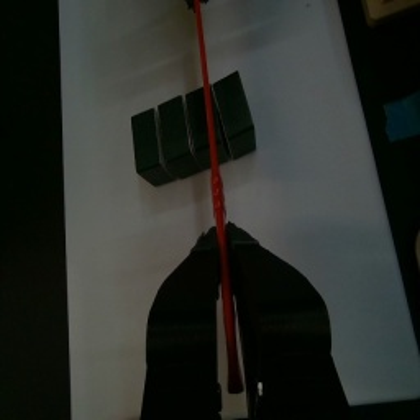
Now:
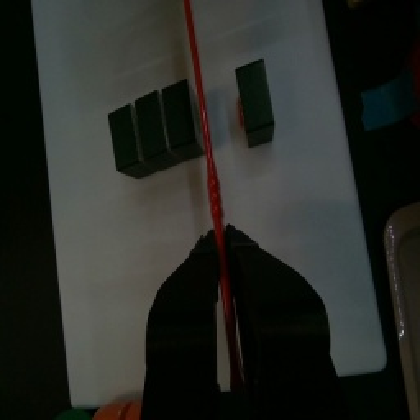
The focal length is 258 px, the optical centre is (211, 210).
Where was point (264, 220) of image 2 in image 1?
[286, 231]
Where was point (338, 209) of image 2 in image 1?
[364, 220]
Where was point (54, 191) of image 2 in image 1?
[69, 198]
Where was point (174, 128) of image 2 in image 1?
[197, 132]
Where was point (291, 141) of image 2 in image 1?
[313, 152]
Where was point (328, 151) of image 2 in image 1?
[352, 162]
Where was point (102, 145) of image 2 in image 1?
[120, 153]
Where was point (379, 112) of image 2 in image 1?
[404, 124]
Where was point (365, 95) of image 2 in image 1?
[388, 108]
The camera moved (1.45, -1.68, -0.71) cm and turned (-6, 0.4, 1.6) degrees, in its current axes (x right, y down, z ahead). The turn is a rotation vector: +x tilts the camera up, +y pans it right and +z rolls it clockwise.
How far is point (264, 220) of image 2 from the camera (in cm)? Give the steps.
Same point in image 1: (286, 231)
Lens distortion: small, but non-square pixels can throw off triangulation
Depth: about 21.2 cm
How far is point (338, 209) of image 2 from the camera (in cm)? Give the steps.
Same point in image 1: (364, 220)
Lens distortion: small
Corrected for the turn = (364, 220) rotated by (6, -0.4, -1.6) degrees = (362, 189)
Shift in x = 362 - 338 = 24 px
Pixels from centre = 362 - 211 = 151 px
Depth = (focal length * move right - pixels from centre * move ahead) / shift = (258 * 1.45 - 151 * (-0.71)) / 24 = (374.1 - (-107.21)) / 24 = 481.31 / 24 = 20.1 cm
